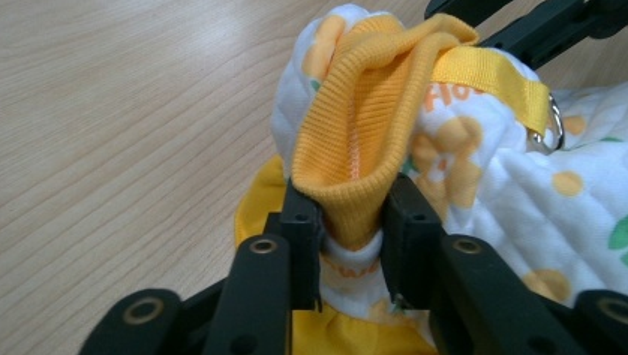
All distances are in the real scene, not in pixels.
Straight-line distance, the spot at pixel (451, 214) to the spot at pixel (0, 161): 20.0cm.
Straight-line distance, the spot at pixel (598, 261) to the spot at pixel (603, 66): 22.8cm.
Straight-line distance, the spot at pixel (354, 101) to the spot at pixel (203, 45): 15.8cm.
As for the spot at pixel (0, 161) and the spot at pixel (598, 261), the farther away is the spot at pixel (0, 161).
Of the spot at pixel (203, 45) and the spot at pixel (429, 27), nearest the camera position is the spot at pixel (429, 27).
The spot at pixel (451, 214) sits 8.7cm from the camera.
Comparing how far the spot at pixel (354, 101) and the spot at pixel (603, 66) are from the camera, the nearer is the spot at pixel (354, 101).
